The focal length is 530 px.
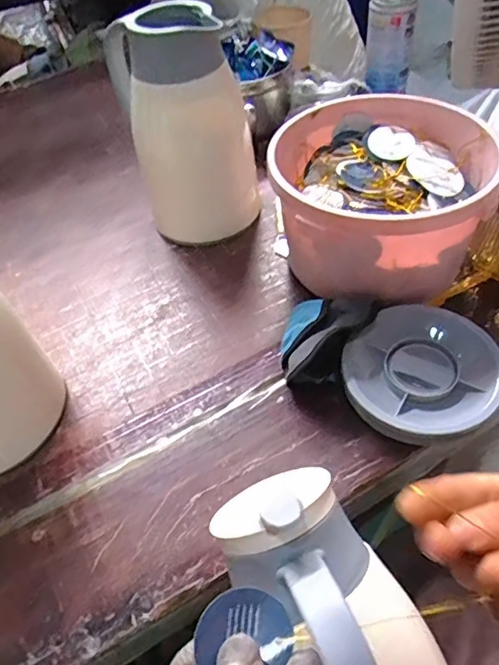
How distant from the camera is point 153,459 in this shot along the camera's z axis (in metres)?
0.46

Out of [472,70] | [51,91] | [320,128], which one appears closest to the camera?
[320,128]

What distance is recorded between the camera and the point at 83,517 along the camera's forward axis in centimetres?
43.7

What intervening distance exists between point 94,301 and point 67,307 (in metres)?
0.03

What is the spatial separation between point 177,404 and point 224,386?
0.153 ft

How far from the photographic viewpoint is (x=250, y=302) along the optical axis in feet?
1.92

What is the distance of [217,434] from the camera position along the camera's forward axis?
1.554 feet

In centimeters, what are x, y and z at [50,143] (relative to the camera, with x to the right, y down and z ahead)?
(-32.0, -30.6, 85.5)

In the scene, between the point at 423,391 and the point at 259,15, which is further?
the point at 259,15

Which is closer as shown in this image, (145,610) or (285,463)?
(145,610)

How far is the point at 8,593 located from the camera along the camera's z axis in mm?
408

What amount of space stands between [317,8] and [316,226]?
91.9 centimetres

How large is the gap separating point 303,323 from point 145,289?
204 millimetres

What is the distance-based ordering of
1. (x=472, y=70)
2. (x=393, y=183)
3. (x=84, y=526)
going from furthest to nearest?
(x=472, y=70), (x=393, y=183), (x=84, y=526)

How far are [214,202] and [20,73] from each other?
1.05m

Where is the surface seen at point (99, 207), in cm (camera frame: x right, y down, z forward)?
(-20.5, -17.2, 72.3)

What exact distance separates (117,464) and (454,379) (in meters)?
0.30

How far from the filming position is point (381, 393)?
45.0 cm

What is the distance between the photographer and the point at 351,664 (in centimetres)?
26.1

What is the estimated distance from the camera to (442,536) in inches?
9.92

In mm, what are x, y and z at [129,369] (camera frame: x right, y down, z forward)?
(-120, 37, 531)

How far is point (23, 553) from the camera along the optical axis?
1.397 ft
